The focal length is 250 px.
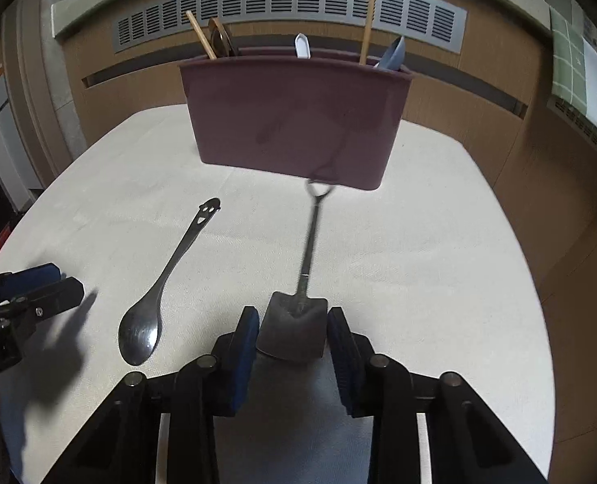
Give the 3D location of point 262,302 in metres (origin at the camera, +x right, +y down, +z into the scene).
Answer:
(-0.020, 0.033, 0.135)

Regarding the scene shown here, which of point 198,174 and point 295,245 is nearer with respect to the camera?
point 295,245

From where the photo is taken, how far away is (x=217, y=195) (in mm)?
195

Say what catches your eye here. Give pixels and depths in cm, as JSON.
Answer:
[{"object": "smiley spoon", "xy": [141, 326], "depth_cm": 11.8}, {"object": "holder", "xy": [295, 116], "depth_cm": 17.2}]

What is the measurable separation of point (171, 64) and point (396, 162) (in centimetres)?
40.1

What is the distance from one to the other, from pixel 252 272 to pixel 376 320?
0.08 meters

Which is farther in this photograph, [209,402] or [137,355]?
[137,355]

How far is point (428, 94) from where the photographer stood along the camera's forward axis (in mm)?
290

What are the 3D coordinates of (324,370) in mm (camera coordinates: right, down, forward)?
(13, 63, 111)

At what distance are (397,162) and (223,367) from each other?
25.1 cm

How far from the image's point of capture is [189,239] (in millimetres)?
163

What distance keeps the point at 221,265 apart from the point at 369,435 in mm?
128

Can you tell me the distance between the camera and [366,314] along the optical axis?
132 millimetres

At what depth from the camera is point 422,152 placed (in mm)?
269

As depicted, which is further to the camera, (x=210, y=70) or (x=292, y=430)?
(x=210, y=70)

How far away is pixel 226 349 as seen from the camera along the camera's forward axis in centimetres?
8.4

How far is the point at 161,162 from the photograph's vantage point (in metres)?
0.23

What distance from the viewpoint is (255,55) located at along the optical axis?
197 millimetres
